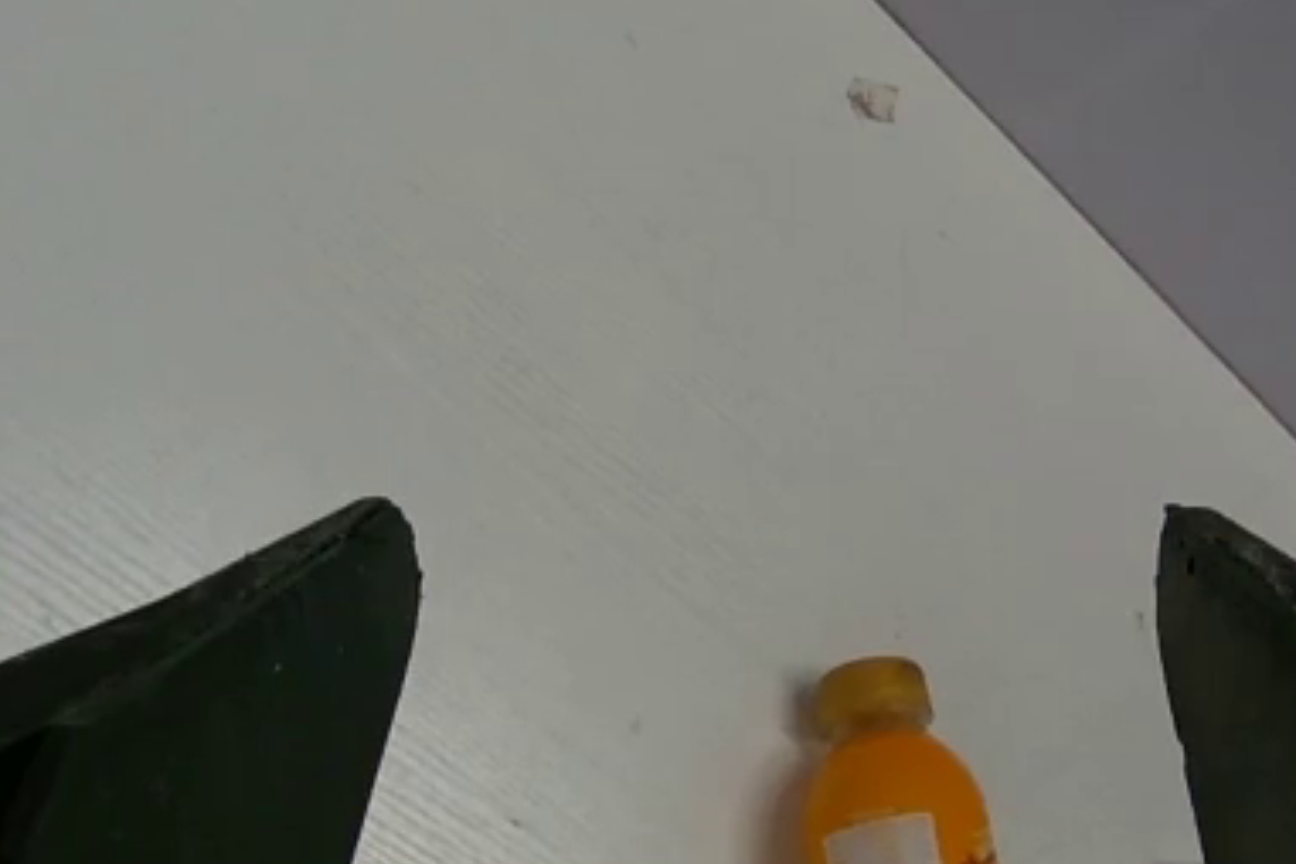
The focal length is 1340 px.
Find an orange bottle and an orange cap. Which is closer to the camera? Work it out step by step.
Orange bottle: at (903, 862), depth ≈ 42.6 cm
Orange cap: at (865, 692), depth ≈ 46.9 cm
Compare the depths: 42.6 < 46.9
Closer: orange bottle
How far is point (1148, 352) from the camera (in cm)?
67.4
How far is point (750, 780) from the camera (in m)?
0.468
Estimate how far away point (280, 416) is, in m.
0.414
